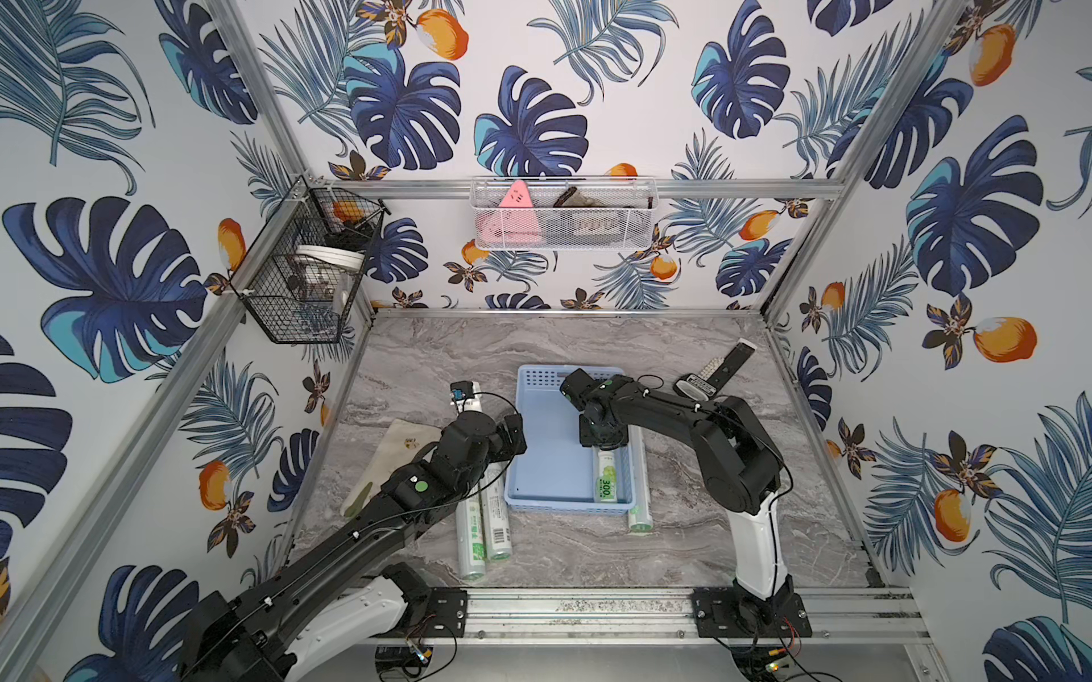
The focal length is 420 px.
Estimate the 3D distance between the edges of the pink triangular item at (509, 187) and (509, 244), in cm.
11.7
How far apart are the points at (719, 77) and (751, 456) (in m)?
0.711
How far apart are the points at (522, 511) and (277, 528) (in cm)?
50.9
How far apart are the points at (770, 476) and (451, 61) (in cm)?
87.2
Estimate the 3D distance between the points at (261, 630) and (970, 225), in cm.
109.0
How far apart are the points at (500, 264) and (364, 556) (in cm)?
83.9
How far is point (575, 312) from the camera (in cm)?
128.4
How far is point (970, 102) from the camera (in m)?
0.686
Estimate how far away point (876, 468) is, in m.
0.875
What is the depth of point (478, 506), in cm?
85.7
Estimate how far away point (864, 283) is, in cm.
90.7
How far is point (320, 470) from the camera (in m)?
0.962
